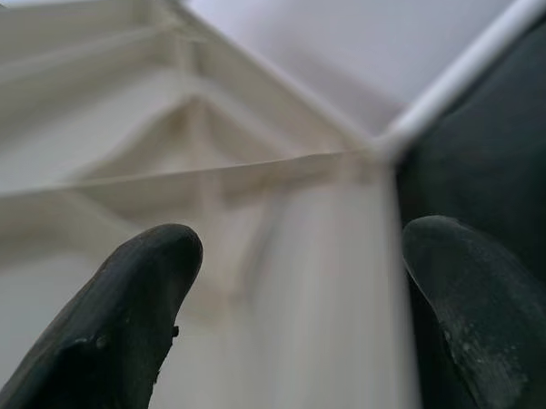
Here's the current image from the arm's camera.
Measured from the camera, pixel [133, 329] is 6.4 cm away.
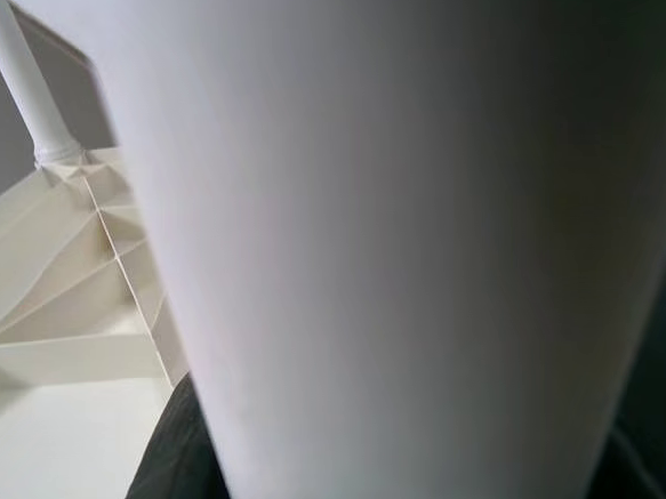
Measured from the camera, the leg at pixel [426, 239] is 4.8 cm away.
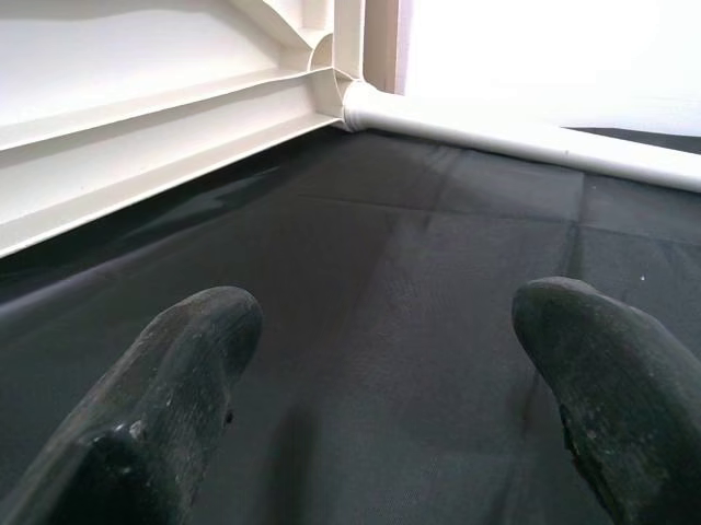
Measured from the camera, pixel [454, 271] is 25.8 cm away.
